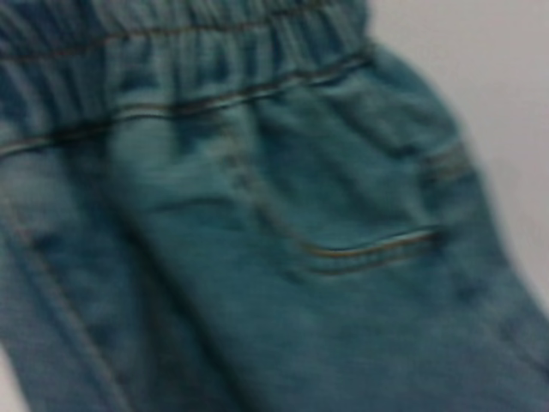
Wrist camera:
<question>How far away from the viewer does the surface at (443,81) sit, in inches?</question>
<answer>Close to 12.7 in.</answer>
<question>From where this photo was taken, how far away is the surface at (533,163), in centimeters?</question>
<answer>I'd say 30.6 cm.</answer>
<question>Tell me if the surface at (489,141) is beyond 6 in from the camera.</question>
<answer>yep</answer>
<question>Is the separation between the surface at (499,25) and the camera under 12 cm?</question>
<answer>nope</answer>
